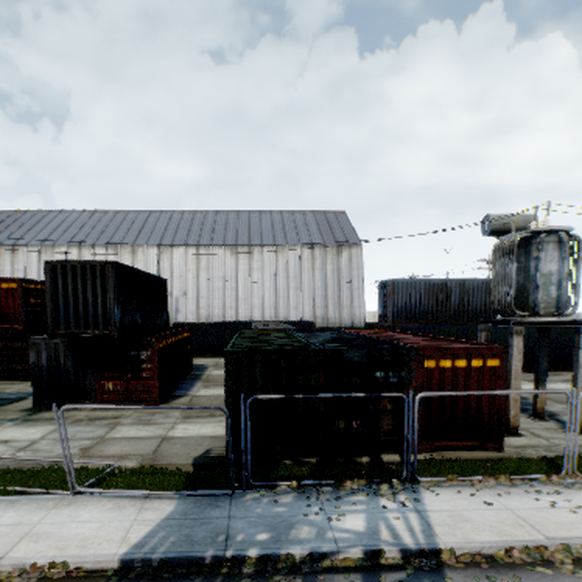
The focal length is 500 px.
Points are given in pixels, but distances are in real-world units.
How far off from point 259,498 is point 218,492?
100 centimetres

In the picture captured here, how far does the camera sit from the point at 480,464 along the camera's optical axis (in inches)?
491

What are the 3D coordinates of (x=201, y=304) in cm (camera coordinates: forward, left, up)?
(5572, 1002, -183)

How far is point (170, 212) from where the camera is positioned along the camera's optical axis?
223 ft

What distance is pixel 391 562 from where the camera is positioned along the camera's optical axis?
7796 millimetres

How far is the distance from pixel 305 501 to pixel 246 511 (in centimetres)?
131

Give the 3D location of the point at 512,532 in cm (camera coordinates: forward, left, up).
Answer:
(853, -403, -441)

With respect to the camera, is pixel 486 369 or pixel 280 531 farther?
pixel 486 369

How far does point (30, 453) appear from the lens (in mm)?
13633

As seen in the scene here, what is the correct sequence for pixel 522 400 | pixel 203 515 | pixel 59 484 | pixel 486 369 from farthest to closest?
pixel 522 400, pixel 486 369, pixel 59 484, pixel 203 515

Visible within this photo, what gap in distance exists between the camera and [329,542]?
815cm

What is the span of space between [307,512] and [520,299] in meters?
11.1

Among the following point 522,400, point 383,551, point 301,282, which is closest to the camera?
point 383,551

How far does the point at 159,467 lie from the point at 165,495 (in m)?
1.98

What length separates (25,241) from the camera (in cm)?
5690

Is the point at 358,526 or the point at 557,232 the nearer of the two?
the point at 358,526

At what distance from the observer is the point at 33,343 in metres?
20.4

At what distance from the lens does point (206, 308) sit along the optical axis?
55613mm

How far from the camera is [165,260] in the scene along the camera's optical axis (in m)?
56.8

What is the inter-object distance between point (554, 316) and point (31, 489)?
50.8 feet

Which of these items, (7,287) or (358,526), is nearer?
(358,526)

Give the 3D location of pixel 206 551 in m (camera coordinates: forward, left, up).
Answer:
(7.80, 1.44, -4.42)

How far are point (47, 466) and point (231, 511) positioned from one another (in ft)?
19.7
